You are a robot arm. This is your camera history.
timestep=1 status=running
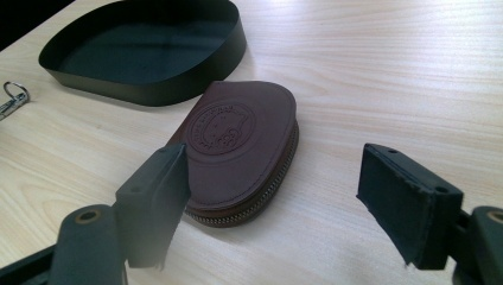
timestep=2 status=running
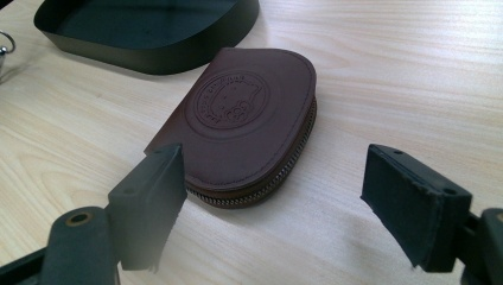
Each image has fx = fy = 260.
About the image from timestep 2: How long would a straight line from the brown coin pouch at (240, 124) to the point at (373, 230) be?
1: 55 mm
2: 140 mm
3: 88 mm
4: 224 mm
3
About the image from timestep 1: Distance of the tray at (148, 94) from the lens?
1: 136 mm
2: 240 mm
2
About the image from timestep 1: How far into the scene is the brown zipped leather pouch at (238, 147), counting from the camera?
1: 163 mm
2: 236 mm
1
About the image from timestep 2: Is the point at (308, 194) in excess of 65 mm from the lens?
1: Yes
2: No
1
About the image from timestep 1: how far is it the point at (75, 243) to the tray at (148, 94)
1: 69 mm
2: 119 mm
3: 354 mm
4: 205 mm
4
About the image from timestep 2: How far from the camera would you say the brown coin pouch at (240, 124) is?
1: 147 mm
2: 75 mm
1
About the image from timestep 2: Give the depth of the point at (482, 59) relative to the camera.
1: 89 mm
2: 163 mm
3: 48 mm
2
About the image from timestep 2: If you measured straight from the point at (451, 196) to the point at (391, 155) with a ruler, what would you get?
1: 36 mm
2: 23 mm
2
